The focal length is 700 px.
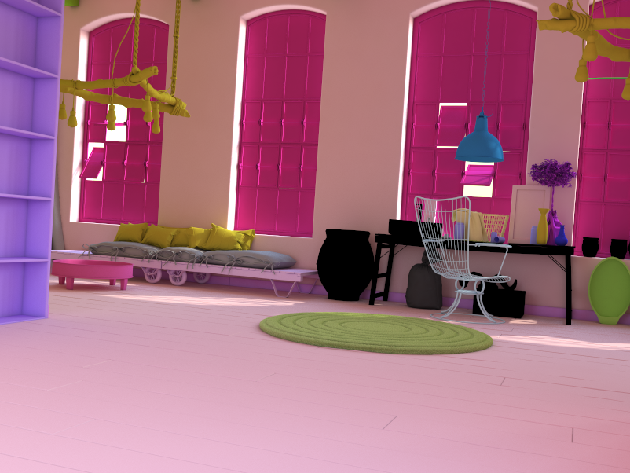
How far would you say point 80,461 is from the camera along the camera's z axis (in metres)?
2.34

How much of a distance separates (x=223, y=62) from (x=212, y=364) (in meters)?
6.23

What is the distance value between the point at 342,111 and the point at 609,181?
129 inches

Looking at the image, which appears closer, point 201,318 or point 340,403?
point 340,403

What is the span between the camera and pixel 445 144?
845cm

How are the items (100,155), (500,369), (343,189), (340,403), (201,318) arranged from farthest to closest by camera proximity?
1. (100,155)
2. (343,189)
3. (201,318)
4. (500,369)
5. (340,403)

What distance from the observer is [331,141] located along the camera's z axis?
29.0ft

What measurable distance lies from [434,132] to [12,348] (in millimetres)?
5831

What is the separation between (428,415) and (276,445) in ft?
2.89

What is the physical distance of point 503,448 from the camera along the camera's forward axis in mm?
2756

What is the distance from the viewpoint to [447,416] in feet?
10.5

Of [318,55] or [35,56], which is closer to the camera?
[35,56]

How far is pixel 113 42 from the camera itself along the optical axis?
10.3 metres

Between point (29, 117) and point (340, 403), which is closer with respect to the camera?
point (340, 403)

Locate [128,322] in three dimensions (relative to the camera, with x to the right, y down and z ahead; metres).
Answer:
(-1.46, 0.68, 5.49)

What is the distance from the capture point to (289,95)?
9.31 m

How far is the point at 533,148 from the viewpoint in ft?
26.1

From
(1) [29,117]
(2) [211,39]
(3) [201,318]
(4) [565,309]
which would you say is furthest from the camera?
(2) [211,39]

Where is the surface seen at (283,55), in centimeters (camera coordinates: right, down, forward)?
(-42, -241, 934)

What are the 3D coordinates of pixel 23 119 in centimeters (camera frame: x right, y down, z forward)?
(-224, -90, 541)

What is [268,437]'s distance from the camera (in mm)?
2731

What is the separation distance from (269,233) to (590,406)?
20.4ft

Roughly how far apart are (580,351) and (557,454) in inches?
115
